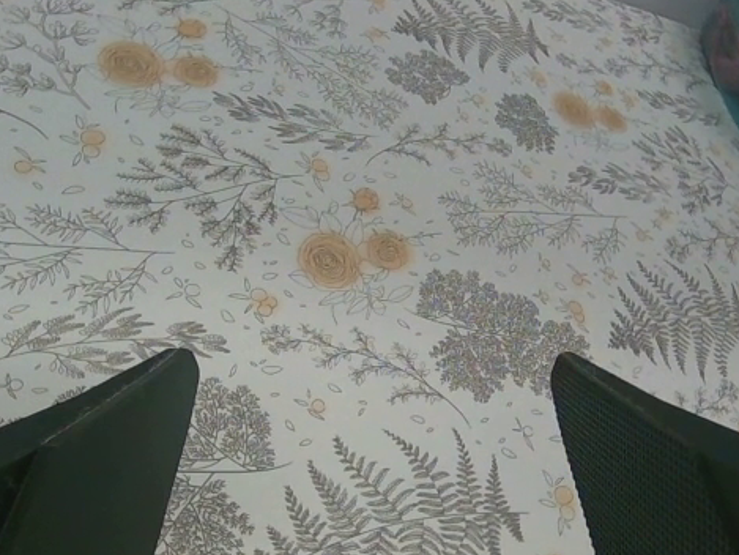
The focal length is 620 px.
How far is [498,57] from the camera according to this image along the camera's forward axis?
1.756 ft

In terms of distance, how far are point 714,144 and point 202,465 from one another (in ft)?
1.803

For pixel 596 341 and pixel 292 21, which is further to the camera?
pixel 292 21

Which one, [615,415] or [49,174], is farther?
[49,174]

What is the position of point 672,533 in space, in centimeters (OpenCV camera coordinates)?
(4.4, 3.7, 8.7)

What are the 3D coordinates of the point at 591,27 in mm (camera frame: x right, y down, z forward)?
(220, -247, 610)

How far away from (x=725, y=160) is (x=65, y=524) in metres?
0.641

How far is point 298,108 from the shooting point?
431 millimetres

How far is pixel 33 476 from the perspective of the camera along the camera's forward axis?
0.081m

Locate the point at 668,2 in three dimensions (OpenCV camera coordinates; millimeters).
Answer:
(332, -304, 681)

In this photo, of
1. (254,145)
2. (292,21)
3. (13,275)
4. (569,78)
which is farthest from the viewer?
(569,78)

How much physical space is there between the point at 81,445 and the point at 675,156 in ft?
1.899

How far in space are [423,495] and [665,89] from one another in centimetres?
48.5

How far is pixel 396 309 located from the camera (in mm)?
381

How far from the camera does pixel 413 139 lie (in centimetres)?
45.4

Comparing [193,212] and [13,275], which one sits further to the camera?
[193,212]

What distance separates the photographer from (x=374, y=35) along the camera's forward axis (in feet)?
1.621

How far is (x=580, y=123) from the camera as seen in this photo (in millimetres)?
531

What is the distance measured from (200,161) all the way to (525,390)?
24.7 centimetres

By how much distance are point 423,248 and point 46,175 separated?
0.749 ft

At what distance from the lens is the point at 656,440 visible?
93mm

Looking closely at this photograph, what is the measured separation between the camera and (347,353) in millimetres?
356

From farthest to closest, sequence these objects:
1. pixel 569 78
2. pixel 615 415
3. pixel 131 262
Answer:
pixel 569 78, pixel 131 262, pixel 615 415
